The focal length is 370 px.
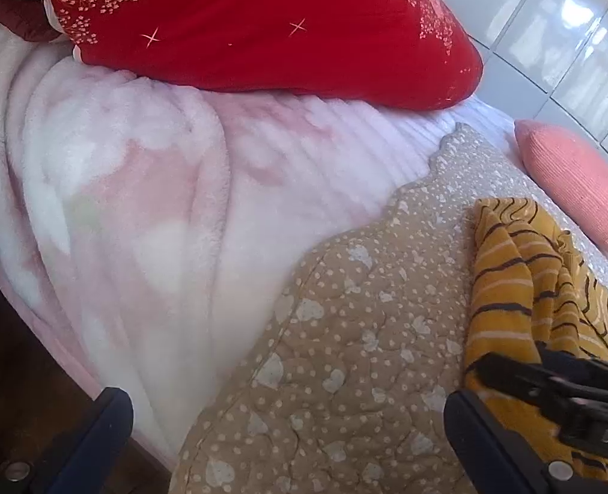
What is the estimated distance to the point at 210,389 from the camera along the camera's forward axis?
0.173m

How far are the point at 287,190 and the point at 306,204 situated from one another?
16mm

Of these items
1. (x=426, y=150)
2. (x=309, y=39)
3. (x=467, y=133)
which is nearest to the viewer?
(x=309, y=39)

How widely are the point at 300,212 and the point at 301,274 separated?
0.055m

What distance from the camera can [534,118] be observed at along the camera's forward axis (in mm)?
1779

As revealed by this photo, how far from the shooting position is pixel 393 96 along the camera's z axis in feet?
1.483

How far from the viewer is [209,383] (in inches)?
6.83

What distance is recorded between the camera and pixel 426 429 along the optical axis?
0.169 meters

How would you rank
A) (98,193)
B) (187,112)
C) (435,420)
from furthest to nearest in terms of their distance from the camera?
(187,112) > (98,193) > (435,420)

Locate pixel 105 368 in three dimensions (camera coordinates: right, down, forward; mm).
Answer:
(-137, 82, 219)

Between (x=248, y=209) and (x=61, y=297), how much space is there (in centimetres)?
16.2

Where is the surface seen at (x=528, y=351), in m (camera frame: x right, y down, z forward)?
(0.141, 0.061, 0.192)

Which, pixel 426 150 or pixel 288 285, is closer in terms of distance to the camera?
pixel 288 285

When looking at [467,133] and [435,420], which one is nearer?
[435,420]

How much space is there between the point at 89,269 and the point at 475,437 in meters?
0.222

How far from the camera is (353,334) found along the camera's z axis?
7.30 inches

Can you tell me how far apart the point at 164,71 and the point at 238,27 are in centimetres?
7.8

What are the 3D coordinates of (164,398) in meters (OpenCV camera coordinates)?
(-0.078, 0.084, 0.185)

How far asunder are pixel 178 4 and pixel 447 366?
0.313m

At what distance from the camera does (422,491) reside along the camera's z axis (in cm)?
16.0

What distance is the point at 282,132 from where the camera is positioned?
32.6cm

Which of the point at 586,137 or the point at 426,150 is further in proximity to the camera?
the point at 586,137

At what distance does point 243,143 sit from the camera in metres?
0.275
